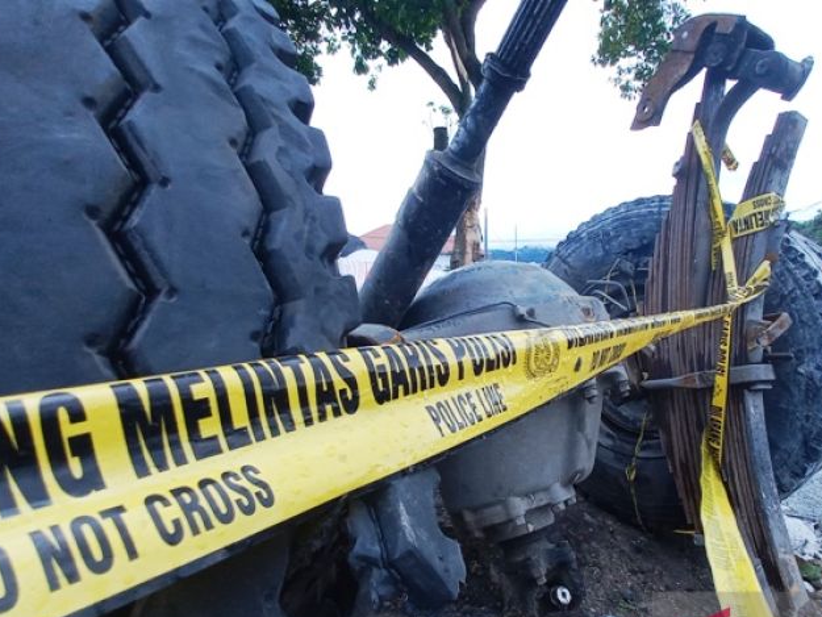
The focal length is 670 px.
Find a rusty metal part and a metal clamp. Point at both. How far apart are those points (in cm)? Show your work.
Rusty metal part: at (724, 63), depth ≈ 142.5 cm
Metal clamp: at (709, 378), depth ≈ 142.9 cm
Gap across the image ≈ 66.7 cm
Depth gap = 142.9 − 142.5 = 0.4 cm
Straight-line distance = √(gap across the image² + depth gap²) = √(66.7² + 0.4²) = 66.7 cm
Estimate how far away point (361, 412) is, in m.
0.681
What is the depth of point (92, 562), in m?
0.519
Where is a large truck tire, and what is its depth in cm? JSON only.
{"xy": [795, 388], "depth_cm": 147.6}
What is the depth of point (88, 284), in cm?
60.5
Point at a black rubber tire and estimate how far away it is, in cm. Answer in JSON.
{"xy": [621, 429], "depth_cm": 169.2}
